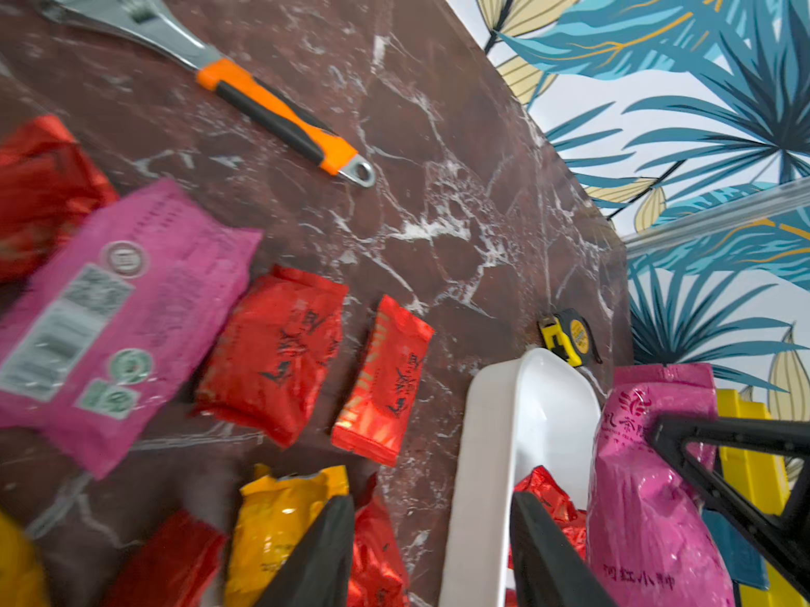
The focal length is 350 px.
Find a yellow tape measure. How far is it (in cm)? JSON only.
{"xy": [565, 329], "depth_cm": 42.2}
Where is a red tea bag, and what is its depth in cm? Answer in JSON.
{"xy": [371, 424], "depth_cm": 23.9}
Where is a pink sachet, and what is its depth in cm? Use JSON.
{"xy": [101, 340], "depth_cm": 13.9}
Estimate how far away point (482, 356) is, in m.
0.353
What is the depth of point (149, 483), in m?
0.165
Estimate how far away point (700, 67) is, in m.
0.486
